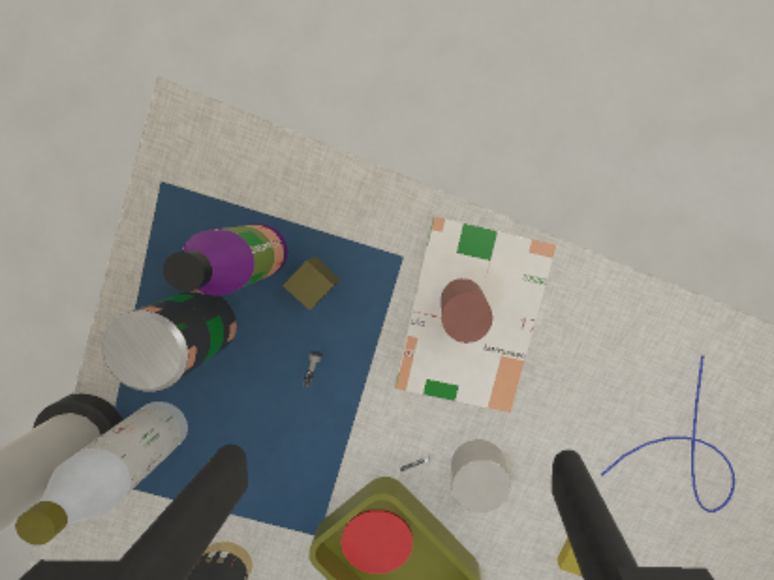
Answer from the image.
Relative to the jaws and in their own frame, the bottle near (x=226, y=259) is 16.0cm to the left, 4.4cm up and 23.0cm forward.
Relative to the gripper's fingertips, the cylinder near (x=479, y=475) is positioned 5.3cm to the right, 20.5cm down and 31.5cm forward.
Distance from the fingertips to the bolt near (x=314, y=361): 37.4cm.
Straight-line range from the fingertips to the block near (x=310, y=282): 34.3cm.
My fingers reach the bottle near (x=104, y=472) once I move 28.6cm to the left, 14.5cm down and 23.2cm forward.
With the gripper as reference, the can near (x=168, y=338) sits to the left.
